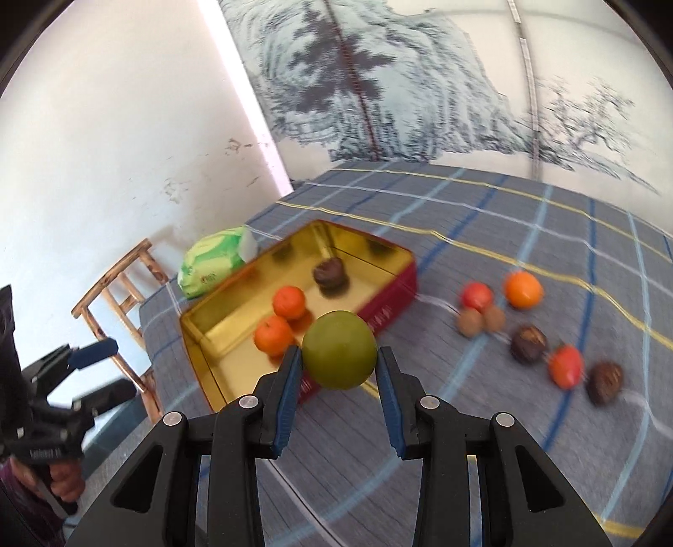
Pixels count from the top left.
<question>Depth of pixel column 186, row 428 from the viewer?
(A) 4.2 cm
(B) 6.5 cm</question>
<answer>(B)</answer>
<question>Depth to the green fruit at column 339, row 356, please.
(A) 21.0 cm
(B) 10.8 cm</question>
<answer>(B)</answer>
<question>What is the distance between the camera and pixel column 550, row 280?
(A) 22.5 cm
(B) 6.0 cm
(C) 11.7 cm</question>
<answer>(A)</answer>
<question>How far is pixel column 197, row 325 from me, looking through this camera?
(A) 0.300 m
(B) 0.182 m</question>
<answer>(A)</answer>
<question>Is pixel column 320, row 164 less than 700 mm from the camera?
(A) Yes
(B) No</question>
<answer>(B)</answer>
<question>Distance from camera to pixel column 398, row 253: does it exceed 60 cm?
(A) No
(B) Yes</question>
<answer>(A)</answer>
